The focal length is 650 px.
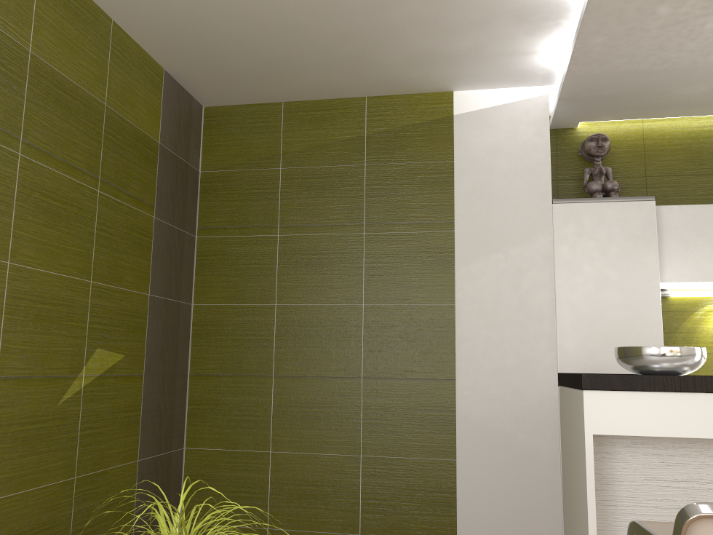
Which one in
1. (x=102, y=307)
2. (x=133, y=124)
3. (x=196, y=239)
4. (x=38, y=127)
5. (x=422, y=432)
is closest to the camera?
(x=38, y=127)

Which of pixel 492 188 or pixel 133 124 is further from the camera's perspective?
pixel 492 188

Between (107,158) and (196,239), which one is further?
(196,239)

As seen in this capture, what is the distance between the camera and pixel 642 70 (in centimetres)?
330

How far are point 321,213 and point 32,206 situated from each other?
170cm

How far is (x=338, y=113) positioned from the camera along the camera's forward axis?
390 centimetres

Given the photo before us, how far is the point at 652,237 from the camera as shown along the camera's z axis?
3468mm

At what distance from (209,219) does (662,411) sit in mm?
2757

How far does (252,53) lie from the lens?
337 centimetres

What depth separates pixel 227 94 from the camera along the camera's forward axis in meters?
3.89

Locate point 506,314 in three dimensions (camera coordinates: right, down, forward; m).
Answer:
(0.82, 0.26, 3.54)

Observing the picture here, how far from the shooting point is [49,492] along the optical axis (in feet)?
8.41

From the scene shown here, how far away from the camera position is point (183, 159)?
3785 millimetres

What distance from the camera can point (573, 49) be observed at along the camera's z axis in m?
3.11

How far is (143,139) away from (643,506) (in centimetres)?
279

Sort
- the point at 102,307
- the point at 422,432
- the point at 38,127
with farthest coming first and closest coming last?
the point at 422,432, the point at 102,307, the point at 38,127

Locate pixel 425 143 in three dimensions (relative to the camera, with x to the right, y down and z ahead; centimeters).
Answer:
(41, -73, 377)

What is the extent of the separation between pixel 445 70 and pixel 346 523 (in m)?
2.53

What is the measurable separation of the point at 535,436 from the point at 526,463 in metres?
0.15

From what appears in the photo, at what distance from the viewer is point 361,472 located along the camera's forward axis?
3550 millimetres

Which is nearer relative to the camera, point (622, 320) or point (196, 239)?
point (622, 320)

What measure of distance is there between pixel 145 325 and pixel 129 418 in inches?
18.5

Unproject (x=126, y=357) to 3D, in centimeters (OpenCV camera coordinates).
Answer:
(-112, 44, 314)
